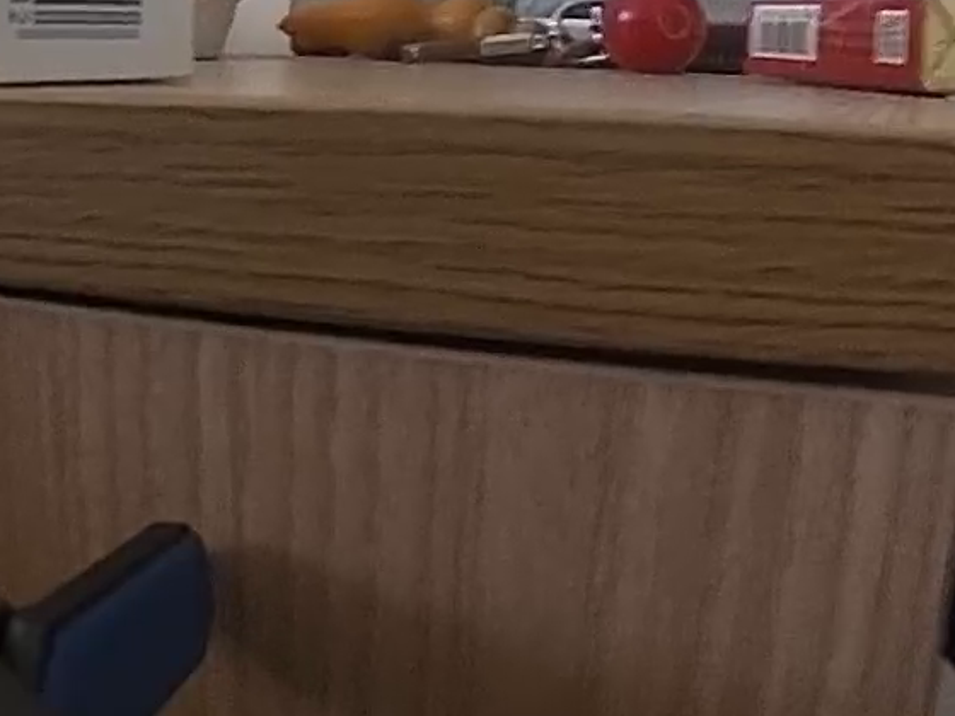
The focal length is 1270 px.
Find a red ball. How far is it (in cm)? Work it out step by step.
Pixel: (650, 23)
Edge pixels: (602, 24), (706, 24)
Span in the image = 706 − 602 = 104 px
Real span ≈ 3.0 cm
Depth = focal length × real span / span in the image = 1270 × 3.0 / 104 = 36.6 cm
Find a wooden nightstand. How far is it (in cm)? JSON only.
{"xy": [555, 415], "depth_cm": 13.8}
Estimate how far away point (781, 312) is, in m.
0.128
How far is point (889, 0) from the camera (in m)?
0.258
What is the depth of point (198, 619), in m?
0.138
